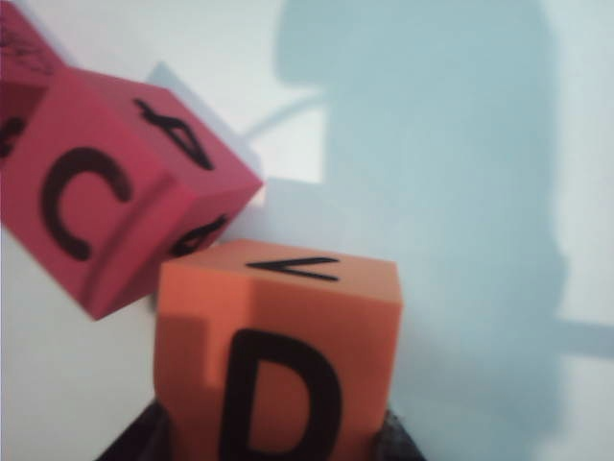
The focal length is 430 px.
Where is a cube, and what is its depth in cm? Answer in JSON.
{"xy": [120, 184], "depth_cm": 11.9}
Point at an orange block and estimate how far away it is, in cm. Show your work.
Pixel: (275, 335)
Endpoints: (155, 350), (394, 350)
Span in the image = 394 − 155 = 239 px
True span ≈ 5.0 cm
Depth = focal length × true span / span in the image = 430 × 5.0 / 239 = 9.0 cm
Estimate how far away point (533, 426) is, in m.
0.151
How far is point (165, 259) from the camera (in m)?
0.133
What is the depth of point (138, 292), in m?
0.138
